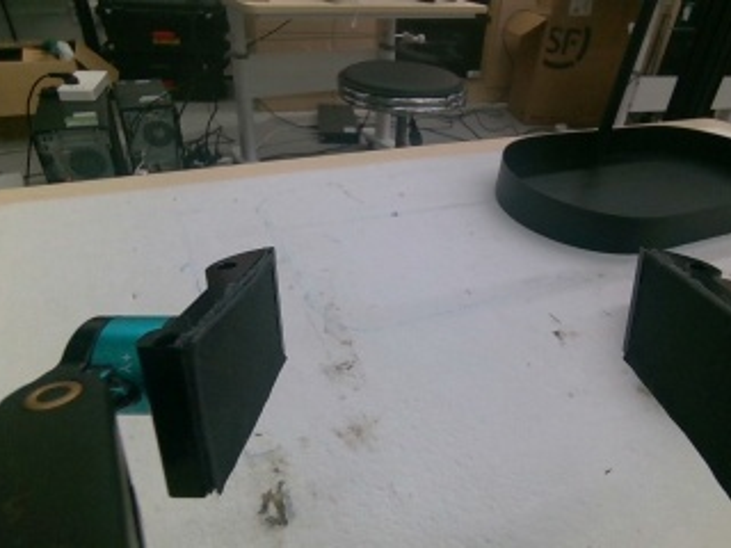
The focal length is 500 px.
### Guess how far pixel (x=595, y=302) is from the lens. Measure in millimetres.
289 millimetres.

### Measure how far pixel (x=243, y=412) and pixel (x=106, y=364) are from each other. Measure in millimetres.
23 millimetres.

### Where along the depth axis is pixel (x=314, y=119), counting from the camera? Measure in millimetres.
2438 millimetres.

